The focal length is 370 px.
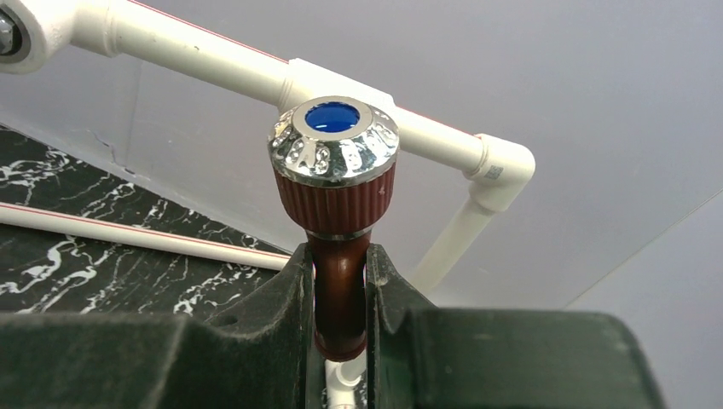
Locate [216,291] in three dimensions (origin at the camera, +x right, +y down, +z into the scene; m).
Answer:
(-0.205, 0.118, 0.518)

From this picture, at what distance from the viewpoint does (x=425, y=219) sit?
59.9cm

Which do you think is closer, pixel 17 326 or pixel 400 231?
pixel 17 326

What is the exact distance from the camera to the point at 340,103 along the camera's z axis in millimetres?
114

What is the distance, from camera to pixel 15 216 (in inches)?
17.79

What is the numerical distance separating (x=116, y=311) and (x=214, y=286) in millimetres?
120

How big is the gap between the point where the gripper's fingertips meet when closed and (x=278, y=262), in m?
0.451

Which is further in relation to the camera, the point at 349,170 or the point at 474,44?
the point at 474,44

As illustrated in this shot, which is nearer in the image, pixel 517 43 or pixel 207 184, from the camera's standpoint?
pixel 517 43

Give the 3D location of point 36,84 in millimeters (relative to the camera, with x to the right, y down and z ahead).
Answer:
(-490, -186, 549)

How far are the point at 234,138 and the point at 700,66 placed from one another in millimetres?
609

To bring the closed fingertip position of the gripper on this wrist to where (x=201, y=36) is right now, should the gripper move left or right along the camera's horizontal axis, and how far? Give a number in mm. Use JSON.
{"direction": "left", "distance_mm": 70}

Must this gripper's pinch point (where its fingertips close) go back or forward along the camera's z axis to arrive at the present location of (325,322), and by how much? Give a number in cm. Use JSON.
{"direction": "back", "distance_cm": 2.0}

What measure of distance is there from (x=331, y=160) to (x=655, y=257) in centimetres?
63.1

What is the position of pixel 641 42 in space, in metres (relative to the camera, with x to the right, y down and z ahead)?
(0.328, -0.195, 0.429)

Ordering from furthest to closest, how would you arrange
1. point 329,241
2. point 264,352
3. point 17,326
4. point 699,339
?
point 699,339
point 329,241
point 264,352
point 17,326

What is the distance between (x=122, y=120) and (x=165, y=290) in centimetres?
27.9

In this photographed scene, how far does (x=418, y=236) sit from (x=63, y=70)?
590 mm

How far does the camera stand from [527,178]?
25.8cm

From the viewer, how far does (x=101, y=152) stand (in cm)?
59.5

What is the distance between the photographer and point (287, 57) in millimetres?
487

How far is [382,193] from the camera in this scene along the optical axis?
112 millimetres

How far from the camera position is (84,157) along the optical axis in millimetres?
591

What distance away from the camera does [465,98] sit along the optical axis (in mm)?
490

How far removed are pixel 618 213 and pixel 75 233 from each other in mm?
763

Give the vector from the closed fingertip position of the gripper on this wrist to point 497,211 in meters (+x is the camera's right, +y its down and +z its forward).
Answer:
(0.110, -0.015, 0.128)

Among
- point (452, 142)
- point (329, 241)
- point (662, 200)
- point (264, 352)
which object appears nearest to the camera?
point (264, 352)
